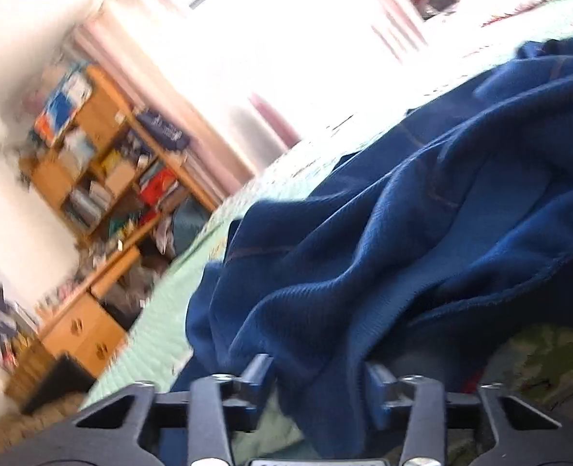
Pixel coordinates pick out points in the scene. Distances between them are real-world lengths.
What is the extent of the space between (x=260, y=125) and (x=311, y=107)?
0.410 meters

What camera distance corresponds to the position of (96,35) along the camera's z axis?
2261 mm

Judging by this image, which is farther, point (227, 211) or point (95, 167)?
point (95, 167)

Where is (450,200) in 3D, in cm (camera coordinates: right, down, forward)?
(9.0, -2.0, 18.6)

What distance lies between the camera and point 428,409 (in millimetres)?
76

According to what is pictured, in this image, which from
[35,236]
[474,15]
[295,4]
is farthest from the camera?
[295,4]

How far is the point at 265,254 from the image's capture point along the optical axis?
0.836 ft

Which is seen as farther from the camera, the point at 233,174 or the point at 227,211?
the point at 233,174

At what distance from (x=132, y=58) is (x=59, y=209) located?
1.239m

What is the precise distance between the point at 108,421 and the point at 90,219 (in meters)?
2.702

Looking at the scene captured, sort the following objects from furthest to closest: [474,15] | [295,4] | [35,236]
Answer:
[295,4], [35,236], [474,15]

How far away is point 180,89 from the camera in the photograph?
239.3cm

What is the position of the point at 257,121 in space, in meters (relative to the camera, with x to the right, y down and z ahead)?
(-0.213, -0.786, 2.471)

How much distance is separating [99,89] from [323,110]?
1.616m

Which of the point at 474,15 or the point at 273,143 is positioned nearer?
the point at 474,15

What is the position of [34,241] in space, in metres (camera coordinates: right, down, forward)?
(-1.712, 0.003, 2.021)

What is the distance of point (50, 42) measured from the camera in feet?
7.130

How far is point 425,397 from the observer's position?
0.268 ft

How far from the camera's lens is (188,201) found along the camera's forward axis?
240.2 cm

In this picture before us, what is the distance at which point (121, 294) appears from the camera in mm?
2193

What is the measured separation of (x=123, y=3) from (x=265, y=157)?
1784mm

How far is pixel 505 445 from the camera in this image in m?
0.052

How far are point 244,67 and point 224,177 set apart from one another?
82.3 centimetres
